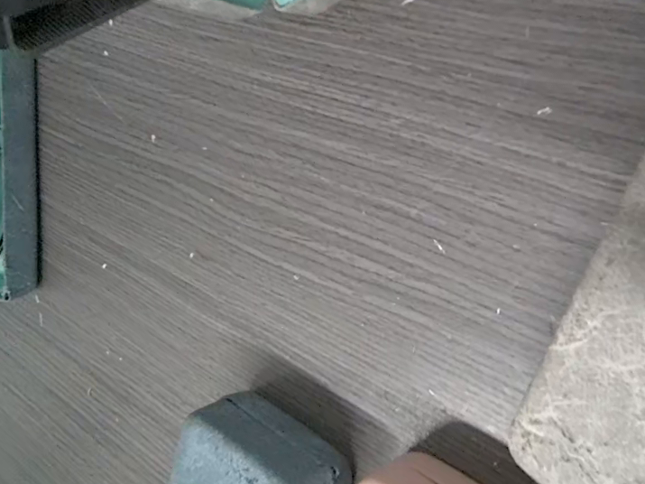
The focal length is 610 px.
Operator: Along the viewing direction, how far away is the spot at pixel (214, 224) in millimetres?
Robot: I'd say 297 millimetres.
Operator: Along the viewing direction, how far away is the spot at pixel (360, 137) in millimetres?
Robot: I'd say 236 millimetres.
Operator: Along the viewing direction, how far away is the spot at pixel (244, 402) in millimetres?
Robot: I'd say 265 millimetres.
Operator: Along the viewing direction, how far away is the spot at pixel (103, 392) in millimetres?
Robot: I'd say 364 millimetres.
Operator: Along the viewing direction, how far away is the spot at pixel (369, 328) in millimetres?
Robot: I'd say 238 millimetres.
